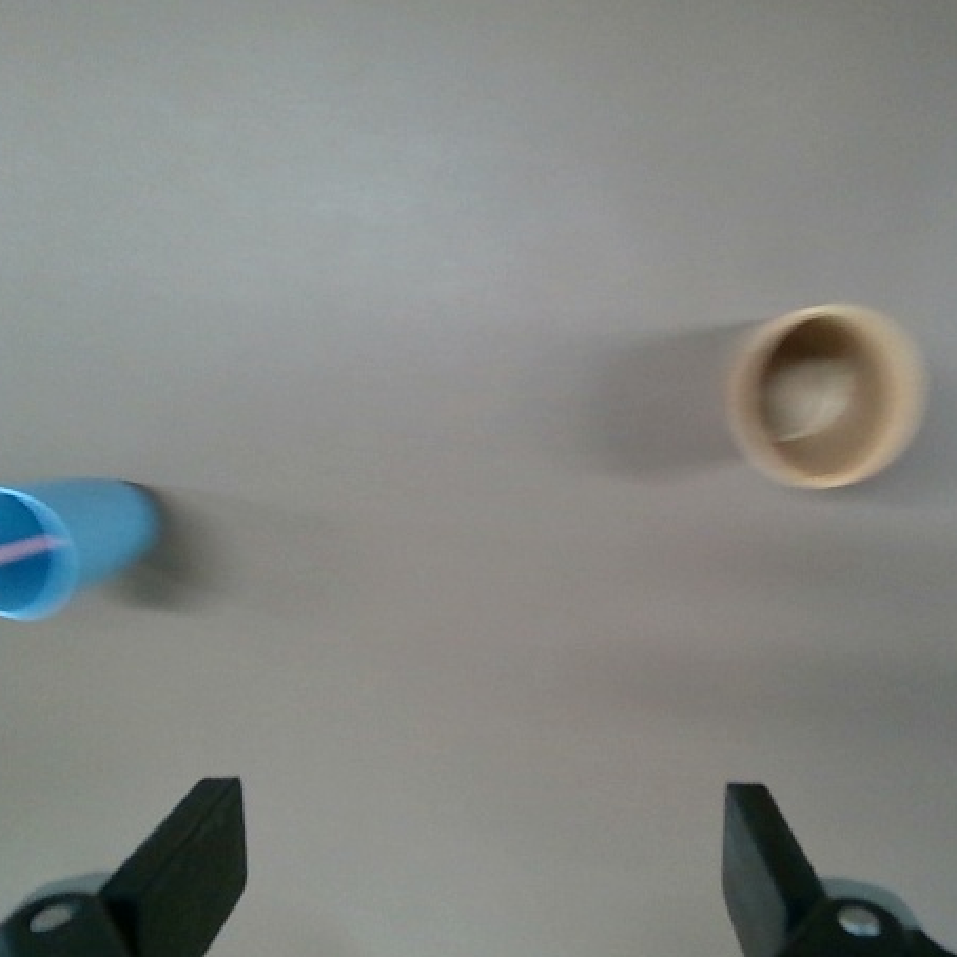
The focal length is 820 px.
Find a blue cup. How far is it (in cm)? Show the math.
Location: (104, 521)
Opposite edges: (44, 480), (54, 613)
Size in pixels = √((54 - 44)² + (613 - 480)²) = 133 px
Physical size ≈ 8.0 cm
Depth = focal length · physical size / size in pixels = 820 · 8.0 / 133 = 49.3 cm
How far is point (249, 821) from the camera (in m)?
0.608
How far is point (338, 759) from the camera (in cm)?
58.7
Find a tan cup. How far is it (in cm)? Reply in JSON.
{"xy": [825, 376], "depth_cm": 48.4}
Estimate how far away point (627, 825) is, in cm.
56.6
